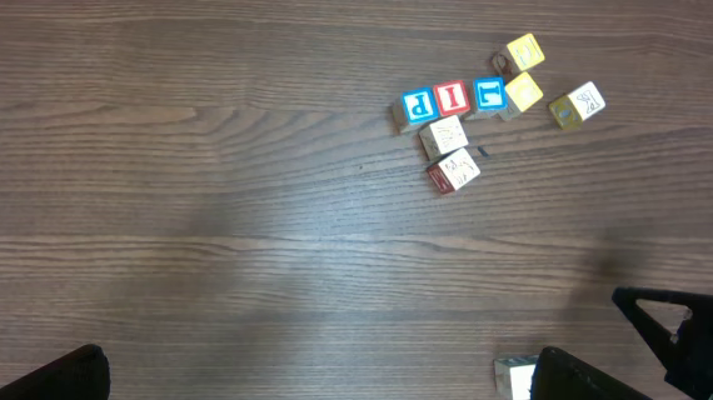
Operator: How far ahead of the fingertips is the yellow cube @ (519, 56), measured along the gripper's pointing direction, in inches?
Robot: around 13.8 in
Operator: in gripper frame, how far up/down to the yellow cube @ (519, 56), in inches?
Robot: up 1.9 in
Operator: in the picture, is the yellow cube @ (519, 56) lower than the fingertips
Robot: no
